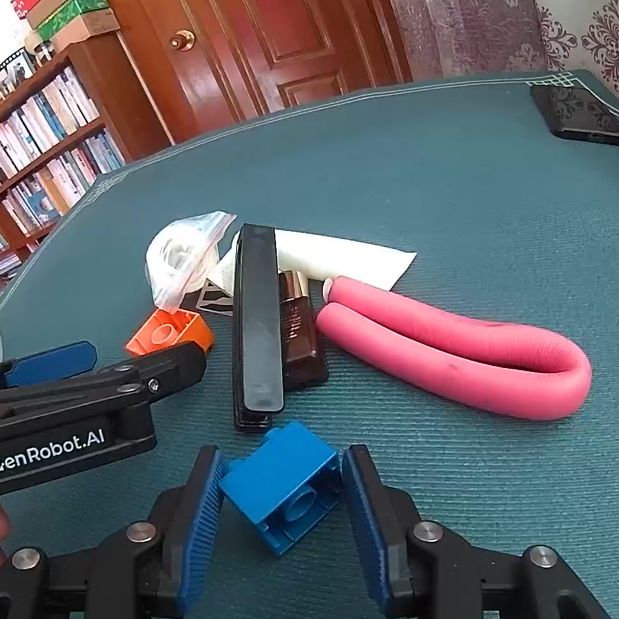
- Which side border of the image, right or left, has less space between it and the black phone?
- Right.
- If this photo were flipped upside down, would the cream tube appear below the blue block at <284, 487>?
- Yes.
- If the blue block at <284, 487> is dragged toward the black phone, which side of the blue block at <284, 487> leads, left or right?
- Right.
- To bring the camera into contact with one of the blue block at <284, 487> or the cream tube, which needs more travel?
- The cream tube.
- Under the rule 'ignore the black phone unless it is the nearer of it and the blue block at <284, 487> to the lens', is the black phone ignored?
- Yes.
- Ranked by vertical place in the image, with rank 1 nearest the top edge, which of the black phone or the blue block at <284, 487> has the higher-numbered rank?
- The blue block.
